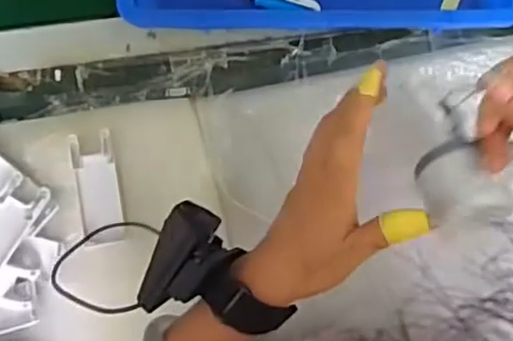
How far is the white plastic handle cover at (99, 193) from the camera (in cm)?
55.7
